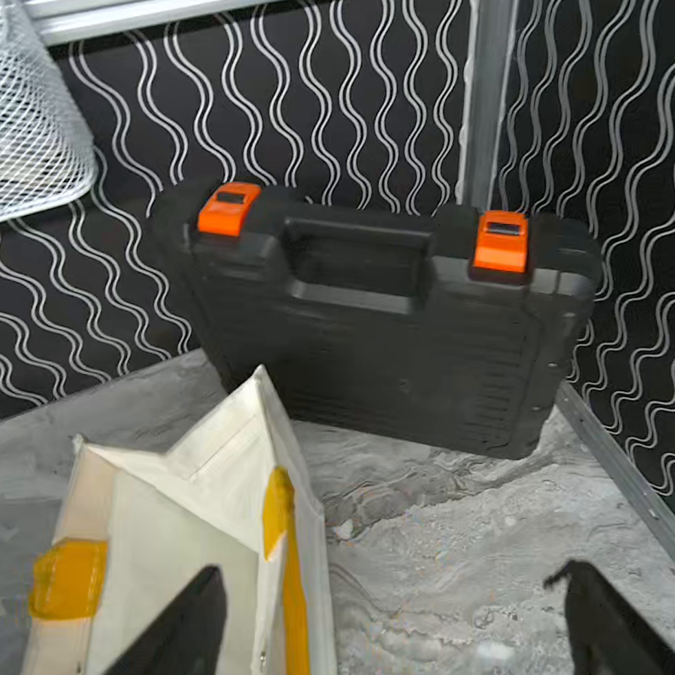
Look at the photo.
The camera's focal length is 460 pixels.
Prompt: How far the fingers are from the black hard case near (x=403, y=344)? Report lengths in centimeters. Just the number.
Response: 32.0

